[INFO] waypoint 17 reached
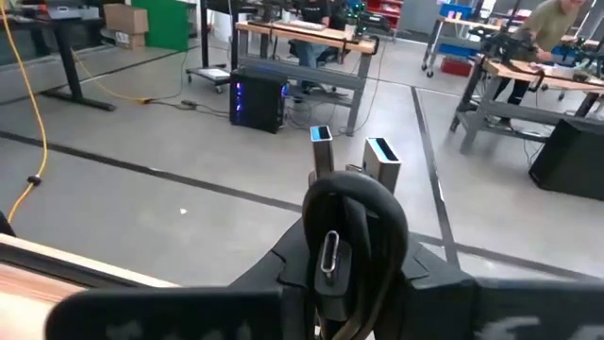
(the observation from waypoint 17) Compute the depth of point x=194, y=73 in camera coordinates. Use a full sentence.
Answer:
The depth of point x=194, y=73 is 11.6 ft.
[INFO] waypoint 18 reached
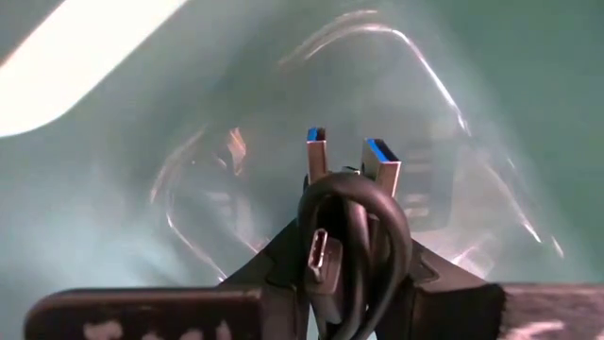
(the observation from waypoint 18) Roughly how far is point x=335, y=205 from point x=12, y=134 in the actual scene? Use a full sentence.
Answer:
Going straight from point x=335, y=205 to point x=12, y=134 covers 0.4 ft.
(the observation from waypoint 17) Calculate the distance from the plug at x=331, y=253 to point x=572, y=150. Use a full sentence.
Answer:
A string stretched from the plug at x=331, y=253 to point x=572, y=150 would measure 10.6 ft.
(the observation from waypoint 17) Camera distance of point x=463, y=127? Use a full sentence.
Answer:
Seen from the camera, point x=463, y=127 lies at a depth of 11.8 ft.
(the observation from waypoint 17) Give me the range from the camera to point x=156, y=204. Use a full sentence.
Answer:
Point x=156, y=204 is at a depth of 5.9 ft.
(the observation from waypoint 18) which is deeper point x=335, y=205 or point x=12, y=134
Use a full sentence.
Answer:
Measured from the camera, the farther of point x=335, y=205 and point x=12, y=134 is point x=12, y=134.
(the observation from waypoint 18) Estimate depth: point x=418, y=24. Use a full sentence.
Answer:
The z-distance from the camera to point x=418, y=24 is 0.4 ft.
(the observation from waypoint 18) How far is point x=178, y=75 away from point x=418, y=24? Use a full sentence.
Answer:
The straight-line distance between point x=178, y=75 and point x=418, y=24 is 0.3 ft.
